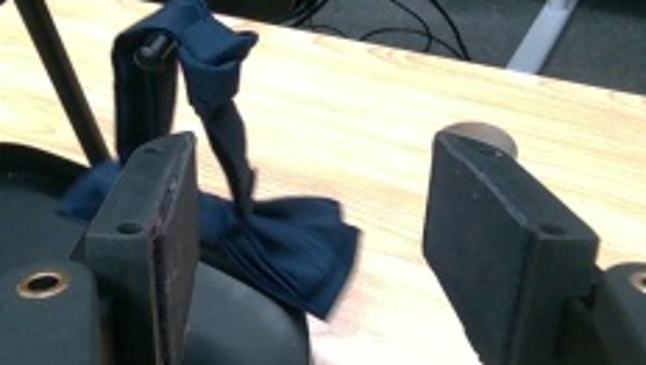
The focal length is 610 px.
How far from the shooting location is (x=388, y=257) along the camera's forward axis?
32.7cm

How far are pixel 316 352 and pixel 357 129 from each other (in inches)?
6.29

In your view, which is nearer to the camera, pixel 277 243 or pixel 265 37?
pixel 277 243

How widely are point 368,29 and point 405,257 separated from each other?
1401 millimetres

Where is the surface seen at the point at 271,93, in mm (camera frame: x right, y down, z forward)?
(-38, -64, 431)

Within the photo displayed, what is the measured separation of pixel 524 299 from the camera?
0.078 metres

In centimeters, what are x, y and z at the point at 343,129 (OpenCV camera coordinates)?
(1.3, -3.5, 39.9)

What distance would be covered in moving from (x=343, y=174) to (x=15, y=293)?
0.310 metres

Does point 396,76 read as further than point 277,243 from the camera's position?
Yes

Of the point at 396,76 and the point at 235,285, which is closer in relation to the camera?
the point at 235,285

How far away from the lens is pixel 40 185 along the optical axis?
1.234 ft

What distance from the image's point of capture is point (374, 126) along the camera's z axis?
1.313ft

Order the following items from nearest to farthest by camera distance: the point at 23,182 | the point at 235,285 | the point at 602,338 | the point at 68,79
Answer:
the point at 602,338, the point at 68,79, the point at 235,285, the point at 23,182

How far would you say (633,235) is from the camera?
0.328 meters

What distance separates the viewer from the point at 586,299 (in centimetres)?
7.7

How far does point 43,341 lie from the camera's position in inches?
2.29

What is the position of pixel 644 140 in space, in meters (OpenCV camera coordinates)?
(0.188, -0.025, 0.375)

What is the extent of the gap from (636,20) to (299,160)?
149.0 cm

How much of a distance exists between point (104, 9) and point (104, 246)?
20.77 inches

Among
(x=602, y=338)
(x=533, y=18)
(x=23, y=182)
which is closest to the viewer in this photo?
(x=602, y=338)

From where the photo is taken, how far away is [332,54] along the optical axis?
461 millimetres

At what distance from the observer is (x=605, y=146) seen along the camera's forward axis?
37.5 centimetres

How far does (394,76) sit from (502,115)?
0.081 metres
